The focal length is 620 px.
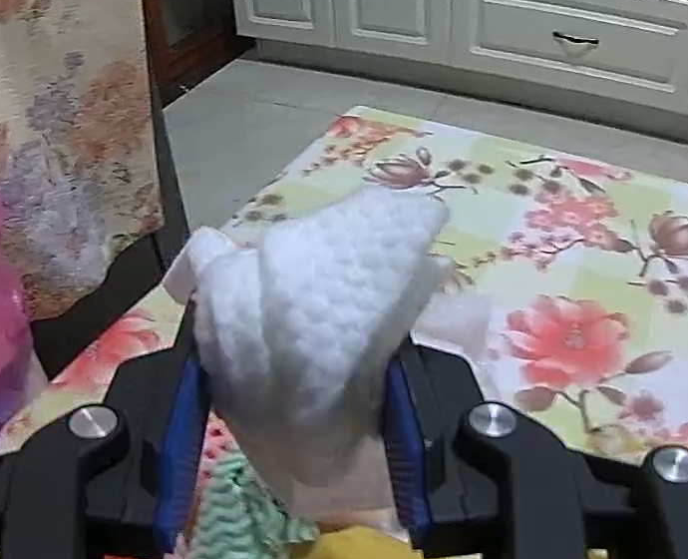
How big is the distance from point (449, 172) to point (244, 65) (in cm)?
172.4

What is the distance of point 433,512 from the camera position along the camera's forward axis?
71mm

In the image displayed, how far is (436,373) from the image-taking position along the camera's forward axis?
0.098m

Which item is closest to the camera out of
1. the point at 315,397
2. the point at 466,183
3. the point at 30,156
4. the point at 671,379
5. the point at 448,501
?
the point at 448,501

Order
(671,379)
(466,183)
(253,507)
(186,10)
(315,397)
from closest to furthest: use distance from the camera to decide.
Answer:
(315,397)
(253,507)
(671,379)
(466,183)
(186,10)

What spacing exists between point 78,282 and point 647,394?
1.755ft

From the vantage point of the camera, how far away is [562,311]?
0.358m

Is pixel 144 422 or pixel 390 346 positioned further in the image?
pixel 390 346

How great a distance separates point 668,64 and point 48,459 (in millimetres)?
1694

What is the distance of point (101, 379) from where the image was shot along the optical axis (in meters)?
0.335

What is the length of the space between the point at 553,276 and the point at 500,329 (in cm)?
6.0

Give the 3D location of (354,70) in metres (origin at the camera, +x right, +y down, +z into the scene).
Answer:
(0.038, -0.659, 1.876)

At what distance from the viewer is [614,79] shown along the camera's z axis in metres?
1.491

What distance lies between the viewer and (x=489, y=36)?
158.4 cm

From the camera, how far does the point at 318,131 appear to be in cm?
167.3

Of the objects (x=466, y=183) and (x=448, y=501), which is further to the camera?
(x=466, y=183)

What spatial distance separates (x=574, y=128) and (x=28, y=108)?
148.7cm

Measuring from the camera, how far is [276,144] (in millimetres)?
1634

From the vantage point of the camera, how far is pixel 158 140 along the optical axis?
714 mm

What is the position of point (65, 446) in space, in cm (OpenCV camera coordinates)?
(-3.5, 2.3, 7.3)

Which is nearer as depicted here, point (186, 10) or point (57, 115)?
point (57, 115)

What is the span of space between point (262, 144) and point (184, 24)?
2.226 ft

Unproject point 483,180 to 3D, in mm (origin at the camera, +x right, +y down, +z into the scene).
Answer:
(107, -73, 460)
